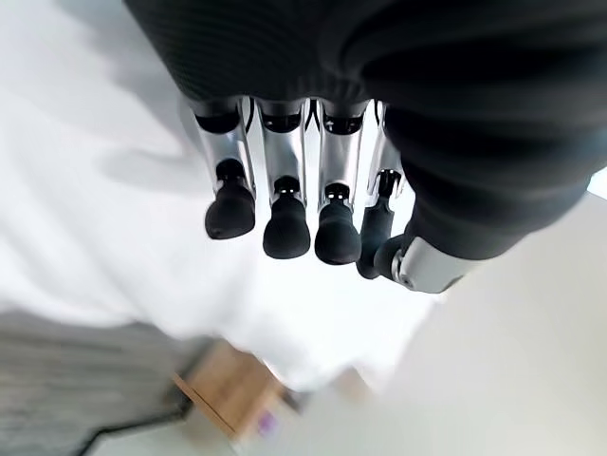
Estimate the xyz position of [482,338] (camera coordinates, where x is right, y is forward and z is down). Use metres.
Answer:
(0.627, 1.080, 0.338)

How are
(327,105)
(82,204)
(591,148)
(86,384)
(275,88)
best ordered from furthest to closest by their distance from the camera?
(86,384) > (82,204) > (327,105) > (275,88) > (591,148)

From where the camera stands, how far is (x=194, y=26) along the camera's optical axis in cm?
6.2

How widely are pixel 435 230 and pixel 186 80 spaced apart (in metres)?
0.077

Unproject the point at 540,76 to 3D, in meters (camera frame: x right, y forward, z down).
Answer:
(0.035, 0.045, -0.026)

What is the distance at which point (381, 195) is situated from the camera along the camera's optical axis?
14.6 centimetres

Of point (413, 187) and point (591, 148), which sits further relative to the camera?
point (413, 187)

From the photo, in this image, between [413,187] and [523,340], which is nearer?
[413,187]

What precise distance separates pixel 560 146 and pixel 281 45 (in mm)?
56

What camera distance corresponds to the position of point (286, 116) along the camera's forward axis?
0.113 meters

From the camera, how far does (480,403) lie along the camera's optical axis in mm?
1058

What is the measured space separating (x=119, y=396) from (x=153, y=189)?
1251 millimetres

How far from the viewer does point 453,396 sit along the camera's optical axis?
1.106 meters

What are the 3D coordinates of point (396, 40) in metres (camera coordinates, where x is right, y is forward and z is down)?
(0.015, 0.051, -0.035)

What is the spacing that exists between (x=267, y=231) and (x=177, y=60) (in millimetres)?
65

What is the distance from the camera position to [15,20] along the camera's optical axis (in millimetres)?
94

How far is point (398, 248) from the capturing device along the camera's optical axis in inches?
4.29

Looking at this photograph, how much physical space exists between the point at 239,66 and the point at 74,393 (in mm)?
1200

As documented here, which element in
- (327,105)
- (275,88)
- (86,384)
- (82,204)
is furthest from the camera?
(86,384)

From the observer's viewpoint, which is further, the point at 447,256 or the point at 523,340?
the point at 523,340

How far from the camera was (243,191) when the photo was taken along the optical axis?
116 millimetres

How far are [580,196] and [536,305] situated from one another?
1211 mm

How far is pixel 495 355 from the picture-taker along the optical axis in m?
1.054
